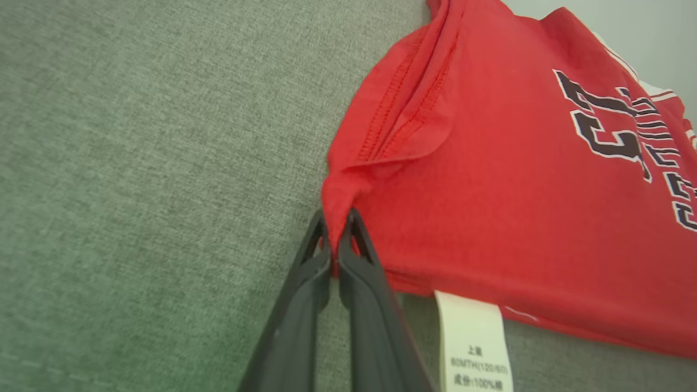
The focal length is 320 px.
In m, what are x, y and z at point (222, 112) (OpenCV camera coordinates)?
(-0.046, -0.030, 0.110)

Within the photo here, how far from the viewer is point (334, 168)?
0.115m

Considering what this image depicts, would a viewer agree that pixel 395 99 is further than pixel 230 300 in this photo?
Yes

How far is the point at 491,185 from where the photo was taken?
0.471 feet

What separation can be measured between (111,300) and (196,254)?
2.4 centimetres

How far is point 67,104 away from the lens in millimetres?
91

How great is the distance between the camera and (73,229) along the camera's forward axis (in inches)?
3.18

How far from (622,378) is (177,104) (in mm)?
218

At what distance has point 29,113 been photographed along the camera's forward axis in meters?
0.085

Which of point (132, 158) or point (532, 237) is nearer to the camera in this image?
point (132, 158)

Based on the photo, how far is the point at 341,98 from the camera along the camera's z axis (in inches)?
5.28

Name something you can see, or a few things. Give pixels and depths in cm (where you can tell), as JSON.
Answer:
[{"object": "white care label", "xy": [475, 349]}, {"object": "garment", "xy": [498, 189], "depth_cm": 14.4}]

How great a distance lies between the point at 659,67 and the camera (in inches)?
22.24

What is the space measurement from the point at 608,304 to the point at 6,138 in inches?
9.12

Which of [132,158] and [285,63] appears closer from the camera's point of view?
[132,158]

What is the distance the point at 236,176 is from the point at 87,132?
47 millimetres

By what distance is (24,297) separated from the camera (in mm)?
72

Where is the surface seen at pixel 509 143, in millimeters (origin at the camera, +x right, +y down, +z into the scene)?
(79, -26, 160)
